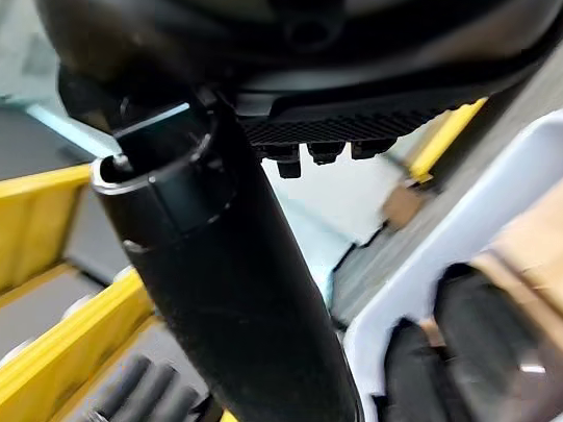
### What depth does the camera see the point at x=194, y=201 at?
53 mm

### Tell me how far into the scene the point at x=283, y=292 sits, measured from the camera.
63 mm

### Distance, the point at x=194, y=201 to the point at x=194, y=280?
15 mm

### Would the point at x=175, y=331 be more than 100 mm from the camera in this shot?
No

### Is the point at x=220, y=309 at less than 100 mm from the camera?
Yes

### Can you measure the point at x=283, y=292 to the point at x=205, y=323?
16 mm

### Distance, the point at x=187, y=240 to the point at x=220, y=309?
15 mm

